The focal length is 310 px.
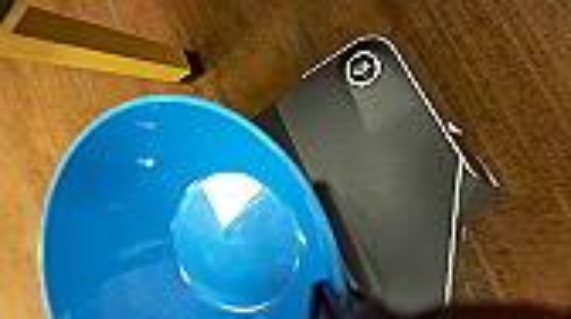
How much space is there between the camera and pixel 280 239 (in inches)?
7.33

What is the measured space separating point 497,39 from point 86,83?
1.447 metres

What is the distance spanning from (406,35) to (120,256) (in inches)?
28.65

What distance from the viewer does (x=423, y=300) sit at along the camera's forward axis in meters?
0.451

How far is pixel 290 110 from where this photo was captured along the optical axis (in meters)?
0.560

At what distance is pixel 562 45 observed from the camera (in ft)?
1.910

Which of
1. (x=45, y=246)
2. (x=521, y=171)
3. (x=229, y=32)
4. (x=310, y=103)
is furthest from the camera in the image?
(x=229, y=32)

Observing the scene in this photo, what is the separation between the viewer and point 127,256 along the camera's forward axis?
18.9 centimetres

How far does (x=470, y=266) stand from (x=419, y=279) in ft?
1.124

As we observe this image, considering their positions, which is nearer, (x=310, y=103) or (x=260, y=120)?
(x=310, y=103)

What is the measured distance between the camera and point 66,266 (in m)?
0.172

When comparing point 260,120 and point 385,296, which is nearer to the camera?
point 385,296

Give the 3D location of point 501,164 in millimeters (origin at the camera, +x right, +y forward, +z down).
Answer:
(458, 649, 11)

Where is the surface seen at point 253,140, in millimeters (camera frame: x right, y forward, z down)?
(-17, 162, -10)

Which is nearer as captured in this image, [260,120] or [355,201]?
[355,201]

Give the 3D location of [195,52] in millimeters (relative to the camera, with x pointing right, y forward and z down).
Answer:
(-293, 1006, -351)

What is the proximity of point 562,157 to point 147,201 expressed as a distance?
0.751m

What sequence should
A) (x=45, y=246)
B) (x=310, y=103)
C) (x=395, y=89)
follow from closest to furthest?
(x=45, y=246) → (x=395, y=89) → (x=310, y=103)

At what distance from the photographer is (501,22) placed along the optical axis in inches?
24.47

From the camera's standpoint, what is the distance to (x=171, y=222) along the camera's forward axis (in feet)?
0.678

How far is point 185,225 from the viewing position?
0.206 metres

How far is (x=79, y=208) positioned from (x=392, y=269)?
43.5 centimetres

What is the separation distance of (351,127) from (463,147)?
0.164 meters
